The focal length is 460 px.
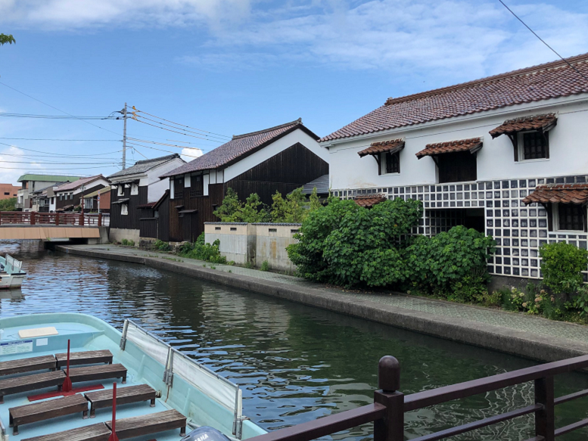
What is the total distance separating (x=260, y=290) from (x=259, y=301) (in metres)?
1.27

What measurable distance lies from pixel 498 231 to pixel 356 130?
6995 millimetres

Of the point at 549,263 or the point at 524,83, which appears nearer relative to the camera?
the point at 549,263

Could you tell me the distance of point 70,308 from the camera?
14534 mm

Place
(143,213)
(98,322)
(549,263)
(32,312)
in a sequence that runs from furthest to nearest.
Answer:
(143,213) > (32,312) > (549,263) > (98,322)

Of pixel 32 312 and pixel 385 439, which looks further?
pixel 32 312

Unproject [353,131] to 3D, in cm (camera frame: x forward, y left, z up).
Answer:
(1809, -232, 348)

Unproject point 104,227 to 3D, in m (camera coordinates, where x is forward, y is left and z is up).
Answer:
(42.39, 17.37, -0.62)

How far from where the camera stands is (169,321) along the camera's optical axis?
12.8m

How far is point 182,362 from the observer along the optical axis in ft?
19.5

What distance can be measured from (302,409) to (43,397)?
3557 millimetres

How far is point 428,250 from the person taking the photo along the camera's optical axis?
1443cm

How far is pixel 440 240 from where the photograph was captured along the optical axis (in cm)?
1421

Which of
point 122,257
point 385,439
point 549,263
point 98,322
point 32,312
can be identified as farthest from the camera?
point 122,257

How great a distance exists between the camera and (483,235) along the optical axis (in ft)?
45.7

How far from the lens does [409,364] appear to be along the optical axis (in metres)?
8.90

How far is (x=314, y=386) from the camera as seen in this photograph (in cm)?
781

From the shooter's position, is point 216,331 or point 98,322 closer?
point 98,322

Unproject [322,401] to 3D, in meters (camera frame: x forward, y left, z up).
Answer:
(7.20, -0.45, -2.82)

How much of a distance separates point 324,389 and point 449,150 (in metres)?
9.37

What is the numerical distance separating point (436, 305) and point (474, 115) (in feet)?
19.3

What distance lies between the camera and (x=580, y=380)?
26.7 feet

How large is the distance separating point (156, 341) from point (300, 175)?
2526 cm
